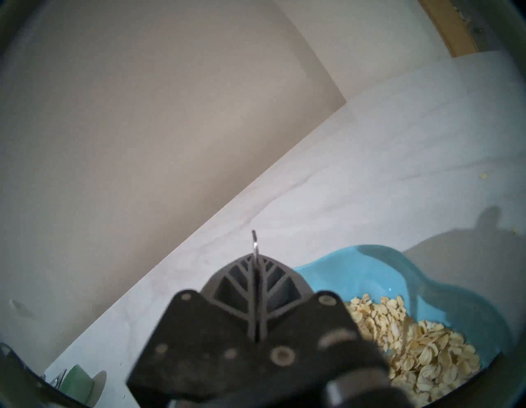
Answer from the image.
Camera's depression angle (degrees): 18
